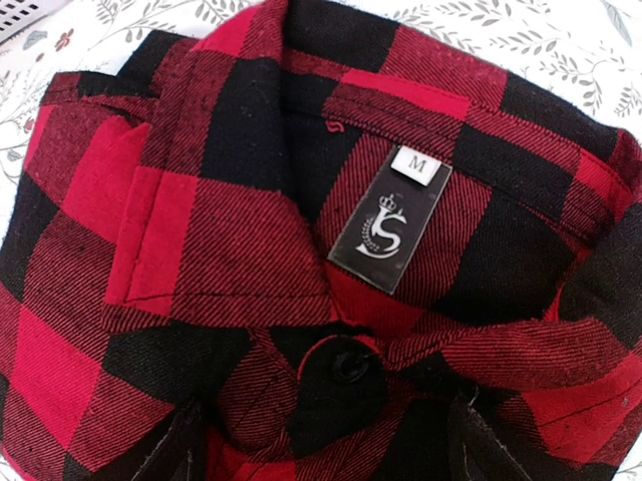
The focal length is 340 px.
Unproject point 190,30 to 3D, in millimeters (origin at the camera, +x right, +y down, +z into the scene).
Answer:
(-65, -101, 137)

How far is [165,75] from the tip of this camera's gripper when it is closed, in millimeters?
129

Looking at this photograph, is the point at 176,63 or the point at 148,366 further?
the point at 176,63

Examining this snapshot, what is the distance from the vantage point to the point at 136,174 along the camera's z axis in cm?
8.2

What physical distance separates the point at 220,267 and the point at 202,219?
0.47 inches

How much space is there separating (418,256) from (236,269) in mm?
42

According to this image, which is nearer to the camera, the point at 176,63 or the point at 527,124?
the point at 527,124

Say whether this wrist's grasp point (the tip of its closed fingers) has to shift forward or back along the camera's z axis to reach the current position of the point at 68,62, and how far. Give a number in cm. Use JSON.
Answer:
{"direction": "forward", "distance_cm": 5.1}

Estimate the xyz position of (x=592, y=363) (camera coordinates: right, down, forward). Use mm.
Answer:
(61, 28, 57)

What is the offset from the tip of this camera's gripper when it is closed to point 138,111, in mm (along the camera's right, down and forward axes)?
(-61, -93, 1)

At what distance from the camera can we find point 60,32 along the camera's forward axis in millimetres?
150

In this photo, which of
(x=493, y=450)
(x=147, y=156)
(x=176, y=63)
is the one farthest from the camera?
(x=176, y=63)

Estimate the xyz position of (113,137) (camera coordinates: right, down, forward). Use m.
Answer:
(-0.064, -0.031, 0.089)

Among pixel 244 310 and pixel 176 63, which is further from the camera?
pixel 176 63

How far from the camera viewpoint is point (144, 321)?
7.6 cm

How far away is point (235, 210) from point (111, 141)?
51 mm

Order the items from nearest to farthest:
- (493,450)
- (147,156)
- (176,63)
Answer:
1. (493,450)
2. (147,156)
3. (176,63)

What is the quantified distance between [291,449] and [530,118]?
113mm

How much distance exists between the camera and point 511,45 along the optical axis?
0.12m

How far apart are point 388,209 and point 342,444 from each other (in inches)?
2.48

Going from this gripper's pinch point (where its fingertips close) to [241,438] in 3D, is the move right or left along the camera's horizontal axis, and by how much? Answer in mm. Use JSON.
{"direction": "left", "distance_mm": 24}

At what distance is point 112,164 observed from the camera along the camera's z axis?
8.6 centimetres

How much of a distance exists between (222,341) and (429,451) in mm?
66

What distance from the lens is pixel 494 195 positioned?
0.263ft

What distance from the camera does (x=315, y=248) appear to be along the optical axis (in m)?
0.08

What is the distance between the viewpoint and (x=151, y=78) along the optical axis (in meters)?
0.11

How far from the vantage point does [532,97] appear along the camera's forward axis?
8.2cm
